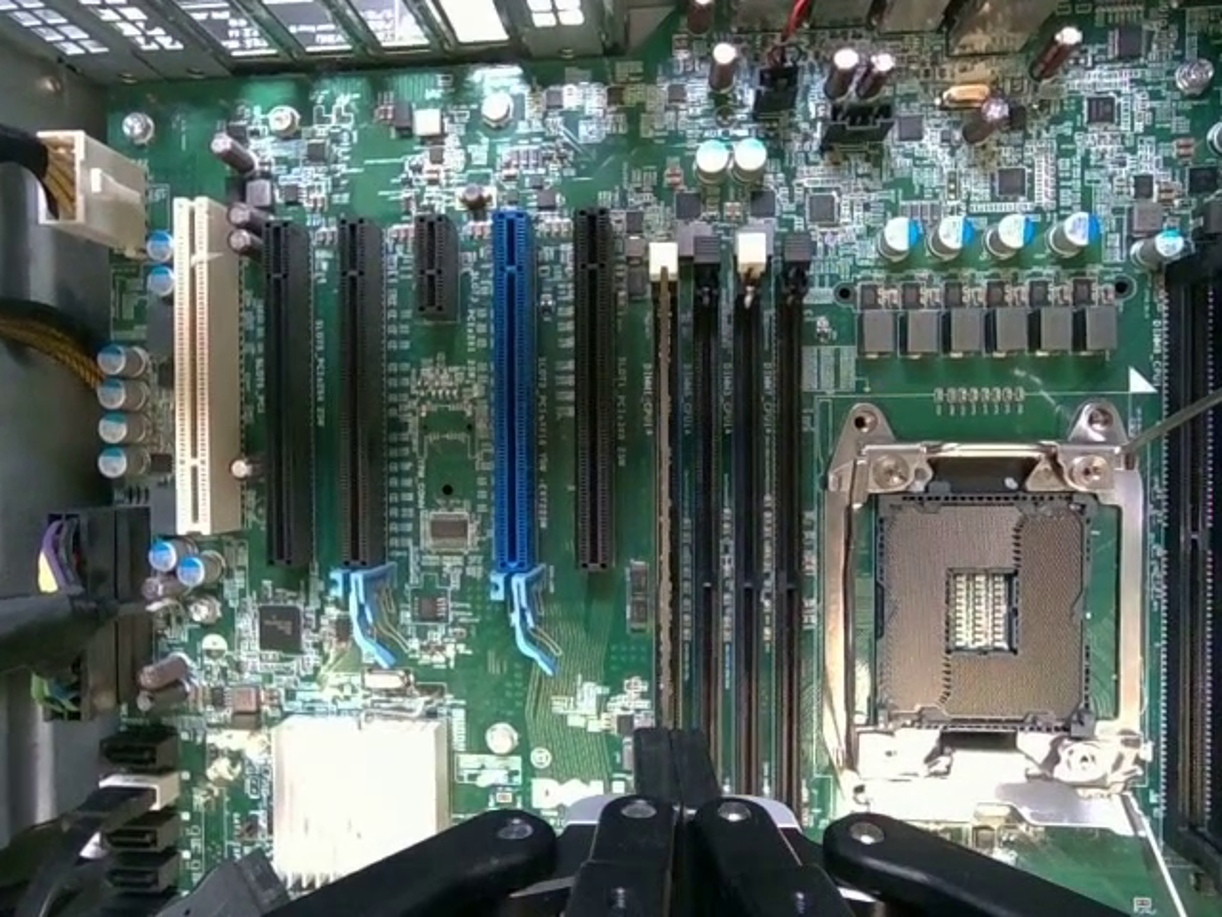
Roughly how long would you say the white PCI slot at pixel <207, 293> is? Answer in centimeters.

The longest measurement of the white PCI slot at pixel <207, 293> is around 8.5 cm.

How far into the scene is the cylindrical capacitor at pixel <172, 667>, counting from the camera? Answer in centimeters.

The cylindrical capacitor at pixel <172, 667> has a depth from the camera of 20.2 cm.

